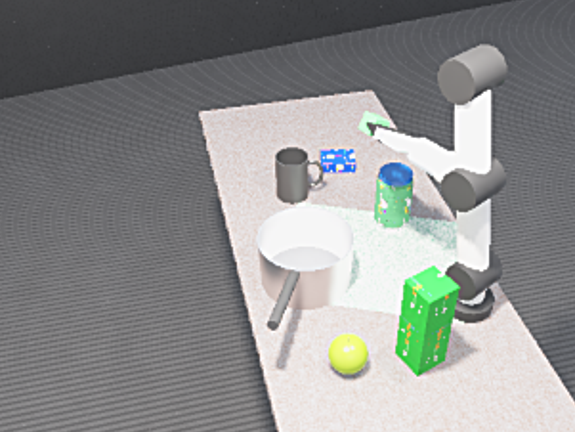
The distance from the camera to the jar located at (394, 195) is 5.1 ft.
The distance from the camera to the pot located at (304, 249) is 5.1 ft.
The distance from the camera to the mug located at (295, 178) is 5.4 ft.
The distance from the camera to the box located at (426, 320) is 3.9 ft.
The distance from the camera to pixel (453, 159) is 4.0 ft.
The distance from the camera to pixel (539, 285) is 8.5 ft.
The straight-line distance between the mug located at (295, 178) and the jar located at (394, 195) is 0.8 ft.
